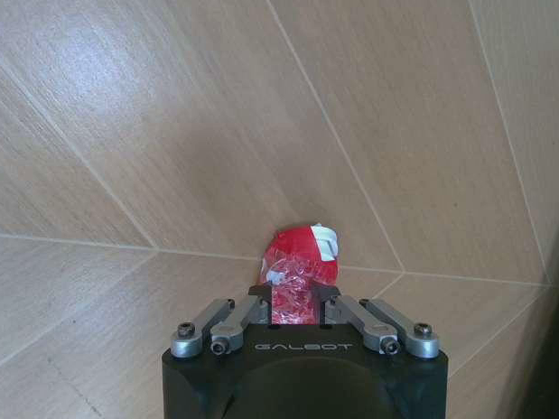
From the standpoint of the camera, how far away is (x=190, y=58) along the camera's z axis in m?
0.211

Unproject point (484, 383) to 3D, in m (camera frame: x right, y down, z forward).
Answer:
(0.224, 0.190, 0.384)

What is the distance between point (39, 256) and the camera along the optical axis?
20.6cm

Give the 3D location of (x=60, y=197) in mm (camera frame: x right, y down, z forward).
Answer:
(-128, -7, 203)

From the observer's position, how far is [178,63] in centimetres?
20.9

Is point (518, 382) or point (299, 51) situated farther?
point (518, 382)

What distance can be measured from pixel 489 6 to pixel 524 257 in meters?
0.239

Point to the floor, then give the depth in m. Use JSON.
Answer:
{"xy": [171, 129], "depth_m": 0.216}

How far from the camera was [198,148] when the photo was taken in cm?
22.4

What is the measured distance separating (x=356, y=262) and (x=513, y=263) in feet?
0.610

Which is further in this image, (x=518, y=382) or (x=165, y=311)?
(x=518, y=382)

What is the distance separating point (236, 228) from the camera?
0.245 meters

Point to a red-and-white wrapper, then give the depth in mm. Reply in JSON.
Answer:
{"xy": [296, 256], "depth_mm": 235}

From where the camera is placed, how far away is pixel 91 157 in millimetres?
204

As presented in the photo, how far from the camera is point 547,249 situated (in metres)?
0.368

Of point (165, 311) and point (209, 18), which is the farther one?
point (165, 311)

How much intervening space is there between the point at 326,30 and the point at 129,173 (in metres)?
0.158

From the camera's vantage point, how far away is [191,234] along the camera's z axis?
0.771 feet

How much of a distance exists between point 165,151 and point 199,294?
0.101 metres
